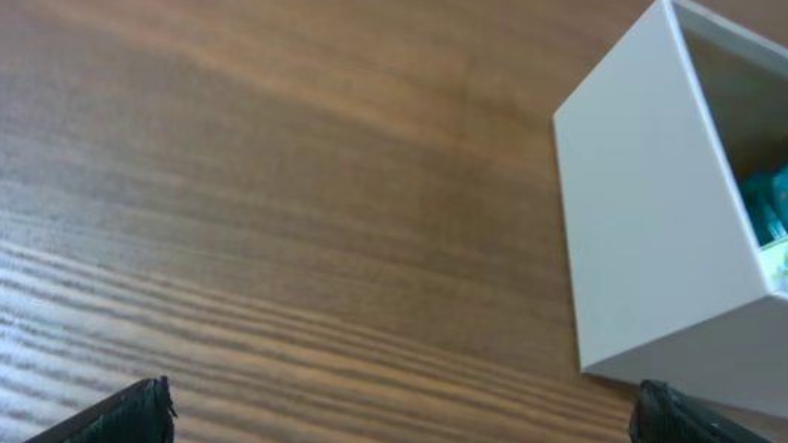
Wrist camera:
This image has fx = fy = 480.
<question>Can you tell me how I should move the hand, sideways, vertically and forward or back, to get to the box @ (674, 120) in millimetres? No need to be exact. Say it as you would aloud.</question>
<answer>right by one hundred twenty-six millimetres, up by twenty-two millimetres, forward by one hundred fifty-two millimetres</answer>
